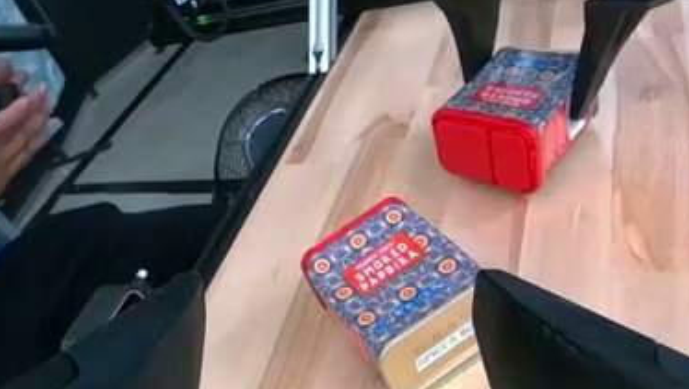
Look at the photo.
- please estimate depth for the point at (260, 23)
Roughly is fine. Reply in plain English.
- Around 68 centimeters.
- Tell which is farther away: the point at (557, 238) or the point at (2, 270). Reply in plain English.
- The point at (2, 270) is further away.
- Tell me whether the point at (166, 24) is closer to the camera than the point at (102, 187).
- Yes.
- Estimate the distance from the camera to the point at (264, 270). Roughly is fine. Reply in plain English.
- It's roughly 38 centimeters from the lens.
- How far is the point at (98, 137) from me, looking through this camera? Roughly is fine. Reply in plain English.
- Roughly 255 centimeters from the viewpoint.
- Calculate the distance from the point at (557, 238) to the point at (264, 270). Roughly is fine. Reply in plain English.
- Around 17 centimeters, point to point.
